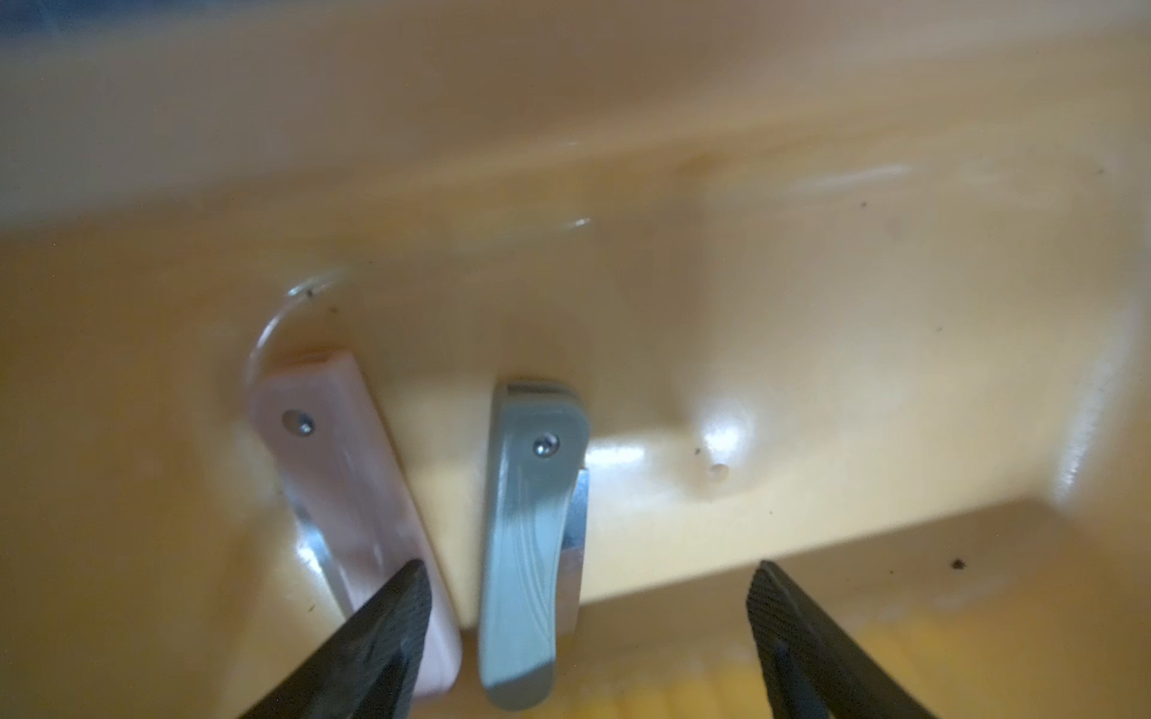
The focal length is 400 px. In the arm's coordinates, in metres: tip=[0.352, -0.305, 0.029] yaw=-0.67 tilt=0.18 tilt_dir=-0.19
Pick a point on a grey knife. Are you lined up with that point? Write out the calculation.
Grey knife: at (526, 541)
Where the gripper would land: (578, 554)
Gap right in the picture ≈ -0.013 m
Gap up in the picture ≈ 0.010 m
Picture right, in the arm's axes = (cos(yaw), sin(yaw)) = (cos(-0.67), sin(-0.67)) = (0.784, -0.621)
Picture up, in the arm's axes = (-sin(yaw), cos(yaw)) = (0.621, 0.784)
Move = gap right × picture right + gap up × picture up = -0.013 × (0.784, -0.621) + 0.010 × (0.621, 0.784) = (-0.004, 0.016) m
Target = tip + move = (0.352, -0.305) + (-0.004, 0.016) = (0.348, -0.289) m
Length of the move = √((-0.004)² + 0.016²) = 0.016 m
Lined up (within 0.02 m)? 0.016 < 0.02, so yes
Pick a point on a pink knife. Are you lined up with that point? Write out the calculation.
Pink knife: at (349, 473)
Where the gripper would land: (578, 554)
Gap right in the picture ≈ -0.048 m
Gap up in the picture ≈ 0.031 m
Picture right, in the arm's axes = (cos(yaw), sin(yaw)) = (cos(-0.67), sin(-0.67)) = (0.784, -0.621)
Picture up, in the arm's axes = (-sin(yaw), cos(yaw)) = (0.621, 0.784)
Move = gap right × picture right + gap up × picture up = -0.048 × (0.784, -0.621) + 0.031 × (0.621, 0.784) = (-0.018, 0.054) m
Target = tip + move = (0.352, -0.305) + (-0.018, 0.054) = (0.334, -0.251) m
Length of the move = √((-0.018)² + 0.054²) = 0.057 m
Lined up (within 0.02 m)? 0.057 ≥ 0.02, so no
